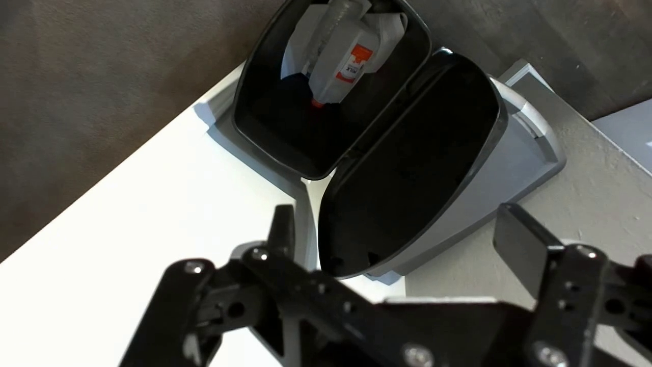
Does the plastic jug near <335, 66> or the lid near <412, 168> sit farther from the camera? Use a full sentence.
In terms of distance to the camera, between the plastic jug near <335, 66> and the lid near <412, 168> the larger belongs to the plastic jug.
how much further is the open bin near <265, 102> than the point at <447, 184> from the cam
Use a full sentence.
Measured from the camera, the open bin near <265, 102> sits behind the point at <447, 184> by 41.3 cm.
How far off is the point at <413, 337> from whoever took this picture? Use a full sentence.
From where the picture was taken, the point at <413, 337> is about 7.4 cm away.
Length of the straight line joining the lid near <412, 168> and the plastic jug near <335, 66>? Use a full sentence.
The distance from the lid near <412, 168> to the plastic jug near <335, 66> is 46.1 cm.
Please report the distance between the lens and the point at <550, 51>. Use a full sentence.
Seen from the camera, the point at <550, 51> lies at a depth of 116.6 cm.
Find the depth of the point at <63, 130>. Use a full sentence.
The point at <63, 130> lies at roughly 145.2 cm from the camera.
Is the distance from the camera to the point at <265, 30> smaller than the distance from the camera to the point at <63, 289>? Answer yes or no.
No
